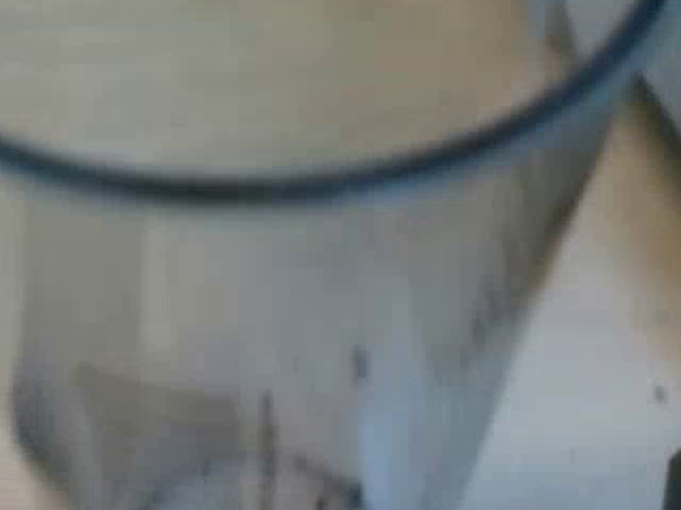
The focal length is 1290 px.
distance from camera to pixel (92, 18) (inches): 9.1
distance from pixel (343, 451) to pixel (605, 315) (inches): 1.8
3D distance between pixel (677, 500) and pixel (577, 215) (inches): 3.8
range pixel (628, 226) to pixel (92, 18) (inches): 4.0
sensor-to-pixel (677, 500) distance (inches): 4.5
pixel (343, 451) or pixel (577, 215) in front: pixel (343, 451)
camera depth of pixel (405, 198) (inches): 8.1
distance from camera to pixel (628, 226) (inches): 8.1
